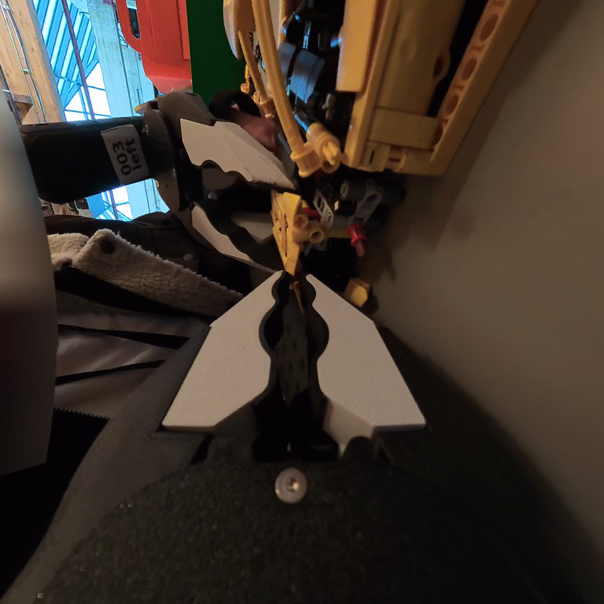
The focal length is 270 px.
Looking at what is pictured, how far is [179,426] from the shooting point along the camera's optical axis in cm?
6.3

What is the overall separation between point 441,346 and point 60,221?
40.7cm

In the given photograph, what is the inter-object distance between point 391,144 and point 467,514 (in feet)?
0.309

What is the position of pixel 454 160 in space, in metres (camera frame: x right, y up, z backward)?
(0.050, 0.047, -0.088)

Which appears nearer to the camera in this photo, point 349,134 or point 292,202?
point 349,134

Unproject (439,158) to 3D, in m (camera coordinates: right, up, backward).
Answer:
(0.045, 0.047, -0.088)

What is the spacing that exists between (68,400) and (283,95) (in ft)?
1.035

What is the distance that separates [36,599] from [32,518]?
244 mm

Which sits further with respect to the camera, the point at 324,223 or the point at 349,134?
the point at 324,223

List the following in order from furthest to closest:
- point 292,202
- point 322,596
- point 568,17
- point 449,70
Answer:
point 292,202
point 449,70
point 568,17
point 322,596

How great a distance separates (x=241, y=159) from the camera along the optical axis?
0.483 feet

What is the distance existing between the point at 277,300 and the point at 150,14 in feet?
3.938

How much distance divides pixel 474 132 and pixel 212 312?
33.2 cm

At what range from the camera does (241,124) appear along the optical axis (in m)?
0.173

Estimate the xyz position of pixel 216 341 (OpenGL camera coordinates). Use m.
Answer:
(-0.029, -0.013, -0.088)

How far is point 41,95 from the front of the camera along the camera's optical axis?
3.648 meters

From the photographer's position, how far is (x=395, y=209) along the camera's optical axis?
0.117 m

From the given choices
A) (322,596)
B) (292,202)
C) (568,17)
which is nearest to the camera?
(322,596)

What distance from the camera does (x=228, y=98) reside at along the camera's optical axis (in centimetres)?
16.5

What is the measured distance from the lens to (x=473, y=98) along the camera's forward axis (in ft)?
0.253

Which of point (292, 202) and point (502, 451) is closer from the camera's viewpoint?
point (502, 451)

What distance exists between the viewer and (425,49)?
72mm

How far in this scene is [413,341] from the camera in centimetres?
11.0
